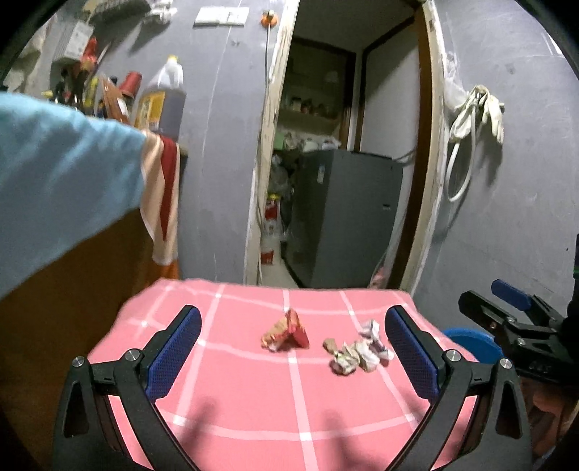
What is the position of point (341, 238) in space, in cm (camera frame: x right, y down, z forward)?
(26.5, -3.2, 115.9)

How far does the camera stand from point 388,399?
17.4 centimetres

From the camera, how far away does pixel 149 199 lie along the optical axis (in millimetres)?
328

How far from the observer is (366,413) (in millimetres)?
159

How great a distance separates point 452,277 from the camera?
2.590 feet

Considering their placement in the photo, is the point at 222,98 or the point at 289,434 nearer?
the point at 289,434

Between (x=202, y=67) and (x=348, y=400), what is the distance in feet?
2.671

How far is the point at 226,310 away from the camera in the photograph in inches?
11.24

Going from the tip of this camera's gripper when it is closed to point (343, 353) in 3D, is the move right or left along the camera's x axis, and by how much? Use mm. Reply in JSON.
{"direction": "right", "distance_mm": 57}

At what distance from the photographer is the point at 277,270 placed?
5.220 feet

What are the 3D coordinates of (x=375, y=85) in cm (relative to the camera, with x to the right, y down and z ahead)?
(69.3, -130.6, 138.4)

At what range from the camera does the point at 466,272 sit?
710mm

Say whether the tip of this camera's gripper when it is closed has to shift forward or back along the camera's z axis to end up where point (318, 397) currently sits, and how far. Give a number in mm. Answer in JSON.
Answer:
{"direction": "forward", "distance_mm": 50}

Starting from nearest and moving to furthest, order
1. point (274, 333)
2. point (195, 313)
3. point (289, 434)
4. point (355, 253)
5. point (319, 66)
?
point (195, 313)
point (289, 434)
point (274, 333)
point (355, 253)
point (319, 66)

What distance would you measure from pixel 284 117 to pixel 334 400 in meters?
1.996

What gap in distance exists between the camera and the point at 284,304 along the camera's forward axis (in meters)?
0.339

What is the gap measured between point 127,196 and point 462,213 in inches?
43.13

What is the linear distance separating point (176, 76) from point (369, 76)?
1.790m

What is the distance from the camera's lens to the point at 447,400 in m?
0.041

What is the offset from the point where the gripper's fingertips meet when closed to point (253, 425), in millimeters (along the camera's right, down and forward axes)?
(-31, 117, 8)

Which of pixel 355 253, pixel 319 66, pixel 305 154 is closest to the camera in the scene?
pixel 355 253

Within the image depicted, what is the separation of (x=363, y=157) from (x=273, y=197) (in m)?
0.813

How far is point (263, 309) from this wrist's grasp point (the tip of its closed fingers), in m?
0.196

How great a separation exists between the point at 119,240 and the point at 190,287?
134 millimetres

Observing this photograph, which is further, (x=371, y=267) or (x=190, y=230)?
(x=371, y=267)

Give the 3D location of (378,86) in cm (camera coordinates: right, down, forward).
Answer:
(70.1, -126.8, 135.0)
